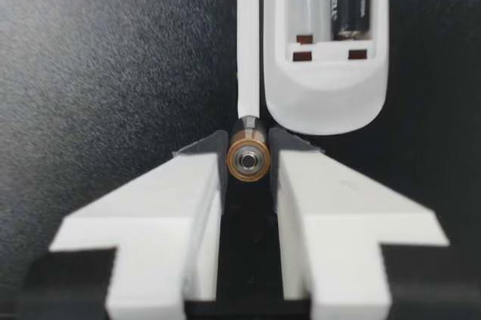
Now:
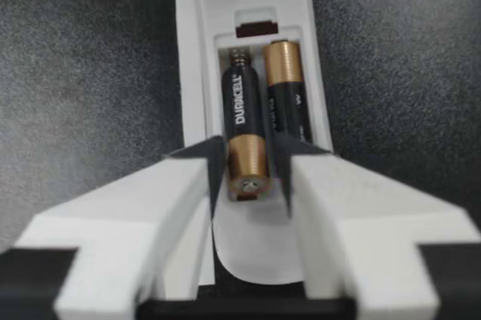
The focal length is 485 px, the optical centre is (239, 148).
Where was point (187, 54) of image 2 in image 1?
out of view
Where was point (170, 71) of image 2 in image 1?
out of view
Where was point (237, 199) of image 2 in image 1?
[293, 60]
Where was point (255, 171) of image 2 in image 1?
moved
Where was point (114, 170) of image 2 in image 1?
[167, 15]
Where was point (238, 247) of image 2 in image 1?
[289, 102]
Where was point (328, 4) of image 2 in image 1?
out of view
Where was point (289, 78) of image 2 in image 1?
out of view
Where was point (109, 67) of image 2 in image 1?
out of view
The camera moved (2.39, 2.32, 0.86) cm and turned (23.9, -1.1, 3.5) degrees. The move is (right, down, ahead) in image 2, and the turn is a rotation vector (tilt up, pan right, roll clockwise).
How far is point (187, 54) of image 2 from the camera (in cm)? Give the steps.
Same point in image 1: out of view, so can't triangulate
Depth by eye ~ 20.4 cm
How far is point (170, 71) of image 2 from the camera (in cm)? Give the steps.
Same point in image 1: out of view, so can't triangulate
Depth by eye ~ 20.3 cm
